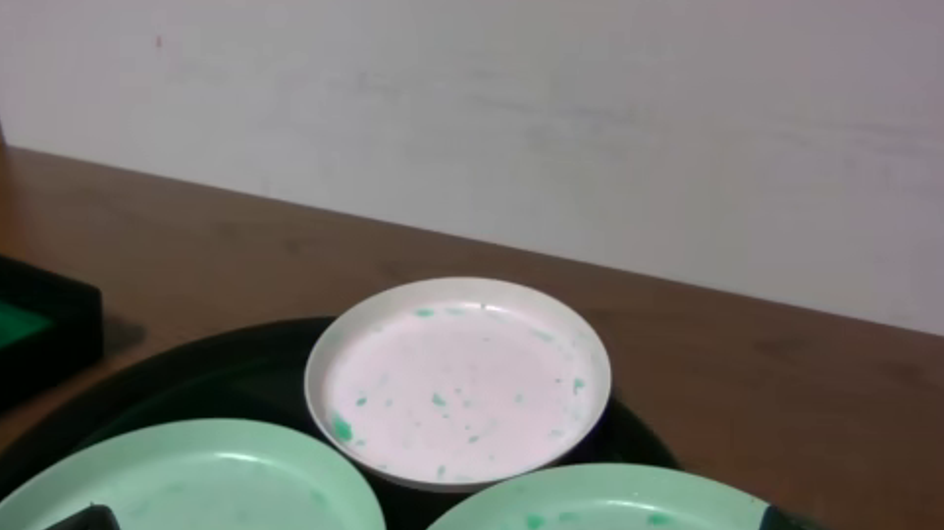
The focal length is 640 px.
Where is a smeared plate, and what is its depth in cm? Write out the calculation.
Pixel: (458, 383)
Endpoints: (305, 384), (609, 384)
Span in the image = 609 − 305 = 304 px
Actual span ≈ 18.1 cm
Distance = focal length × actual span / span in the image = 640 × 18.1 / 304 = 38.1 cm
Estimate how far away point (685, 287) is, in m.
0.576
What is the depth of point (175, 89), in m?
0.744
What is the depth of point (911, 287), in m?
0.498
